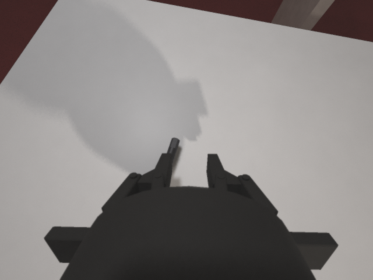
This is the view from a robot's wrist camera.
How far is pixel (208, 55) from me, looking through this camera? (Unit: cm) 20.4 cm
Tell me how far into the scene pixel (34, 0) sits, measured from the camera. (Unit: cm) 131.7 cm
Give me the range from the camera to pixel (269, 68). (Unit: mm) 202 mm
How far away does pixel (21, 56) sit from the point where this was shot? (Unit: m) 0.191 m
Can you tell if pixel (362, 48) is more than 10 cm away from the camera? yes
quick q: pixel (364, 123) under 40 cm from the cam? yes
